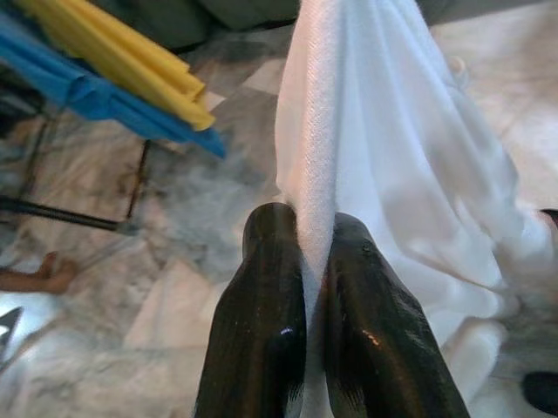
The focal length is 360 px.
Q1. is the point at <161, 276> behind the point at <99, 91> depth-wise
True or false?
A1. True

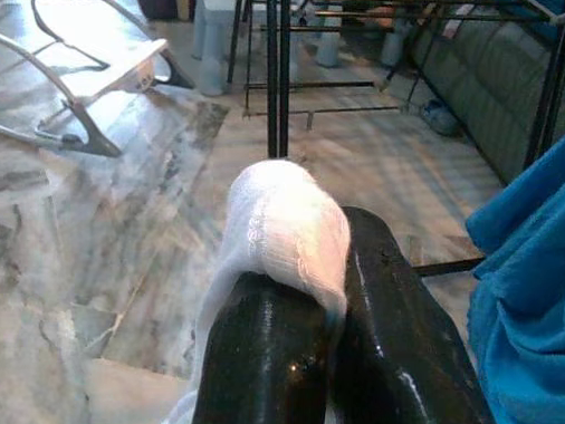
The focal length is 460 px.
Q2. is the point at <181, 100> behind the point at <315, 201> depth-wise
True or false?
A2. True

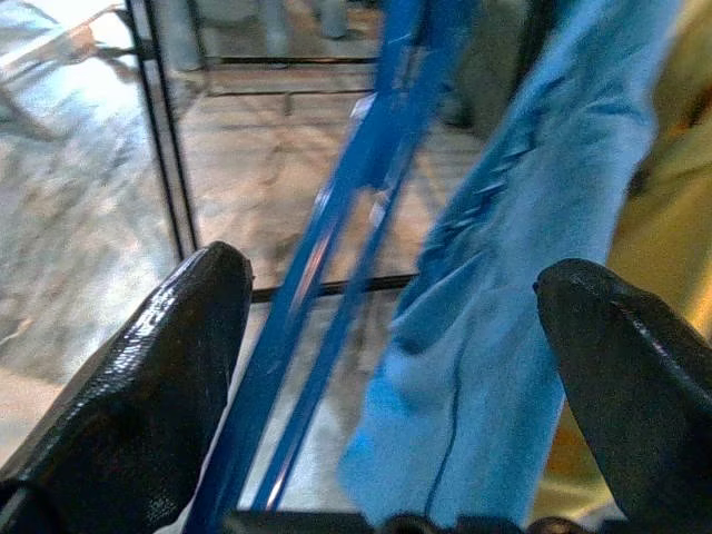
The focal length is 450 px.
Q3. is the point at <68, 327> behind the point at <559, 322> depth-wise
True or false?
A3. True

